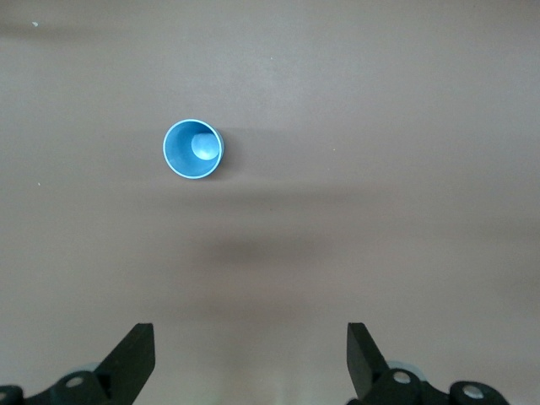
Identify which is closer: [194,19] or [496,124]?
[194,19]

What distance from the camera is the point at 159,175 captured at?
550 mm

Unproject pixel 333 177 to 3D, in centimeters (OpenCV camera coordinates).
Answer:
(10.4, -4.9, 55.7)

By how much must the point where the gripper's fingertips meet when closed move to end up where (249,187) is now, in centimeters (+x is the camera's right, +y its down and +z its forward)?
(-2.9, -9.4, 39.5)

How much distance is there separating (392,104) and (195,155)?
13.07 inches

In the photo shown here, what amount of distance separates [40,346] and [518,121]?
3.152 ft

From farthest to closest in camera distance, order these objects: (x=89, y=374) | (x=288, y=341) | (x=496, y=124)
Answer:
1. (x=288, y=341)
2. (x=496, y=124)
3. (x=89, y=374)

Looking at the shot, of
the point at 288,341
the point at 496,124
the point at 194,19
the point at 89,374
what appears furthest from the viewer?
the point at 288,341

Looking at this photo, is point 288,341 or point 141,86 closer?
point 141,86

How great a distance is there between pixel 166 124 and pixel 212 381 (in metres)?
0.51

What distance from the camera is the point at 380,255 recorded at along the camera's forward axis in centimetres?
59.5

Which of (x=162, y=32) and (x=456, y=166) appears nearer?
(x=162, y=32)

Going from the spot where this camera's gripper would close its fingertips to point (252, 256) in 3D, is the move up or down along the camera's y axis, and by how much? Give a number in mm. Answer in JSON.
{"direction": "down", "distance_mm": 29}

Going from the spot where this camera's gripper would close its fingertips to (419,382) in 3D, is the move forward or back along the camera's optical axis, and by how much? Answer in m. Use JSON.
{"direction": "back", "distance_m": 0.063}

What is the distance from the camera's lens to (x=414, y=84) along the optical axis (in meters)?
0.52

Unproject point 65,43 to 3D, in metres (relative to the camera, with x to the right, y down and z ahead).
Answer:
(-0.315, -0.247, 0.492)

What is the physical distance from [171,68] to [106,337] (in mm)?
514

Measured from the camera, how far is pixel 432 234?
0.59m

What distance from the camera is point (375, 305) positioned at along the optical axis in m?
0.62

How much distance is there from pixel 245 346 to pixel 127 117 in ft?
1.54

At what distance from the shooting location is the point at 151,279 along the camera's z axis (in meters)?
0.60

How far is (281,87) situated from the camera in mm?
516

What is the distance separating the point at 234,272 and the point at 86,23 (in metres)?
0.46

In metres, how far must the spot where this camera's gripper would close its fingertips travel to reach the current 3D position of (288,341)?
0.52

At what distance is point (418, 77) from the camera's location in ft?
1.69

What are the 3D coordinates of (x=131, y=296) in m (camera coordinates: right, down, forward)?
(-0.264, 0.169, 0.608)

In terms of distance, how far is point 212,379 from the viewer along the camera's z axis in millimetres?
661
